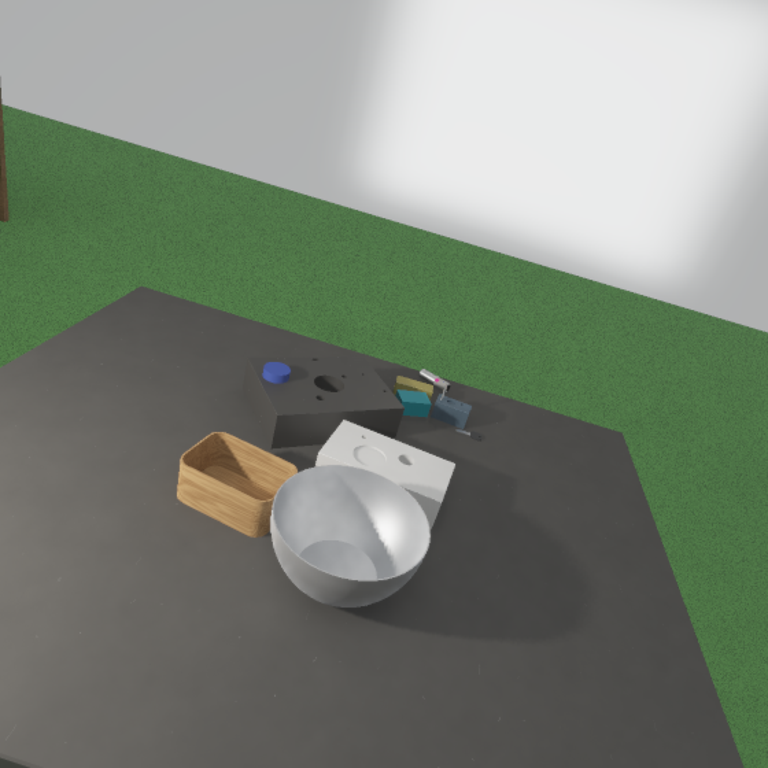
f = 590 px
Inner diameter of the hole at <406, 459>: 0.024 m
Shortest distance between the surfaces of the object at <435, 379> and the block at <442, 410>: 0.073 m
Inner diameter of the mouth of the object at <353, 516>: 0.175 m
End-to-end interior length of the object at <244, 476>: 0.125 m
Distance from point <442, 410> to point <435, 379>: 0.123 m
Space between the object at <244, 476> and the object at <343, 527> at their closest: 0.013 m
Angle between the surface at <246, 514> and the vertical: 0°
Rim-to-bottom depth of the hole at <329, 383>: 0.026 m
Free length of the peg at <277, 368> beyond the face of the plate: 0.015 m
